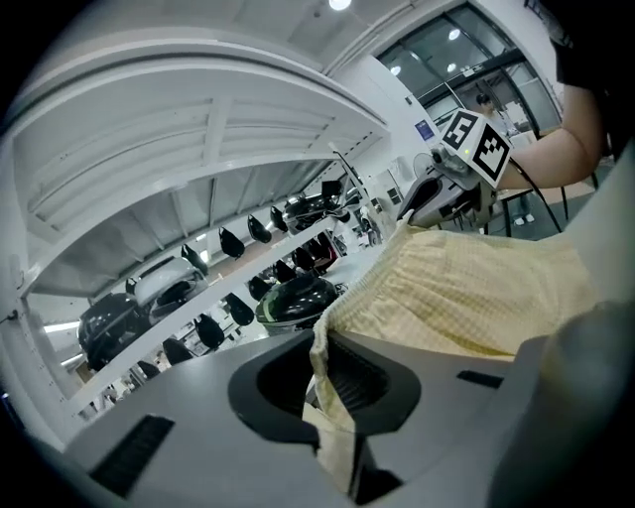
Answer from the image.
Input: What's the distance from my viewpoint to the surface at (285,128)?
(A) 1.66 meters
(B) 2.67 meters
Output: A
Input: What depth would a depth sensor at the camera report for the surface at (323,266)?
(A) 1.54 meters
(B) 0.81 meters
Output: A
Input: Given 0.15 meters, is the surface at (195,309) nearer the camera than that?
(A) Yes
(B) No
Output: B
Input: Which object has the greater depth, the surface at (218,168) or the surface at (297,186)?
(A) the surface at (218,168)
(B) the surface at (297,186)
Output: B
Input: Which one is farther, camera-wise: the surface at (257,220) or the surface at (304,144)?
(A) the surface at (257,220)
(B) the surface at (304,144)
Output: B
